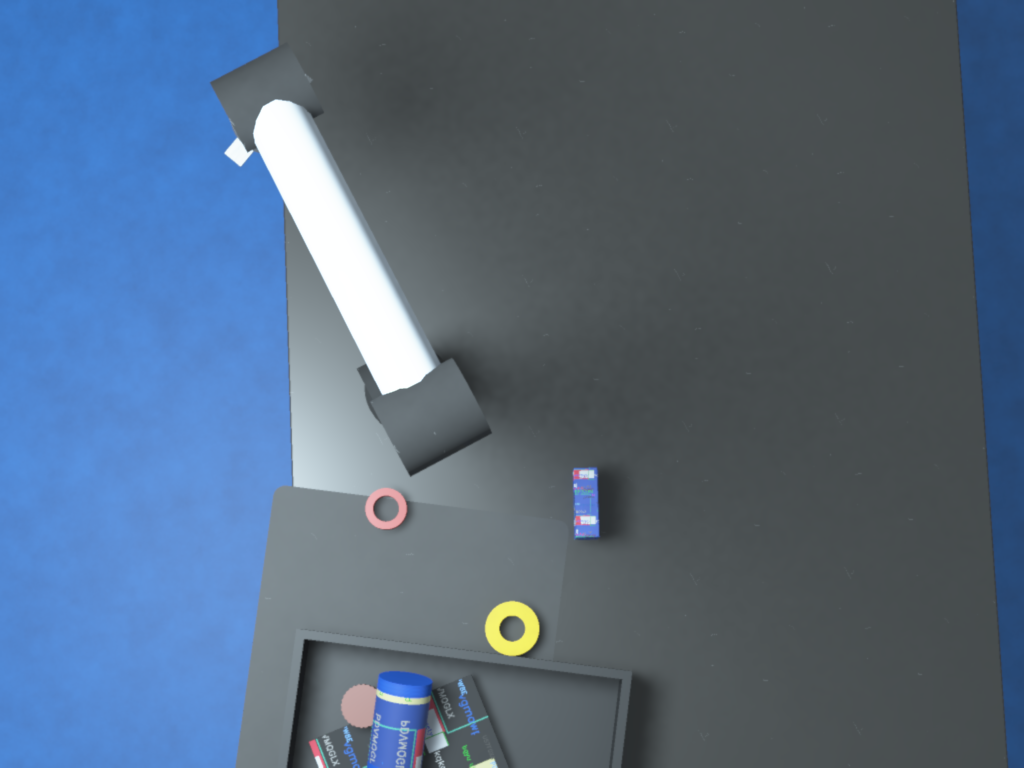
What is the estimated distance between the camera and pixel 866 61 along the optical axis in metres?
2.783

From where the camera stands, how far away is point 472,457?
272.7 centimetres

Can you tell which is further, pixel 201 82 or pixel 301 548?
pixel 201 82

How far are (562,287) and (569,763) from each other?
0.581 metres

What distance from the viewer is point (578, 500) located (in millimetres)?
2651

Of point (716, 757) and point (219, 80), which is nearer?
point (219, 80)

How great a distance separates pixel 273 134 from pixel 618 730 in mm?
842

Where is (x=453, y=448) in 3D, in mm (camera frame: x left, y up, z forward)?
(56, -62, 2121)

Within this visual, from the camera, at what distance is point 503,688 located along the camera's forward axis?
2.691 m

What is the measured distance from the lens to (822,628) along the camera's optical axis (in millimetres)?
2701

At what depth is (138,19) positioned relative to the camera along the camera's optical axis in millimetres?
3662

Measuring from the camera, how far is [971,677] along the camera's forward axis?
2694 millimetres

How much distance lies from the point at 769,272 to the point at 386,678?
27.06 inches

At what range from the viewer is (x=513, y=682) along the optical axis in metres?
2.692

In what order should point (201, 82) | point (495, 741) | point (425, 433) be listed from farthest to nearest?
point (201, 82) → point (495, 741) → point (425, 433)

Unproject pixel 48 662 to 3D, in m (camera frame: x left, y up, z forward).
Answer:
(0.738, -0.443, 3.540)

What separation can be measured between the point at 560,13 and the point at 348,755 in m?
0.955

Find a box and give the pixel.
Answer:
[585,504]
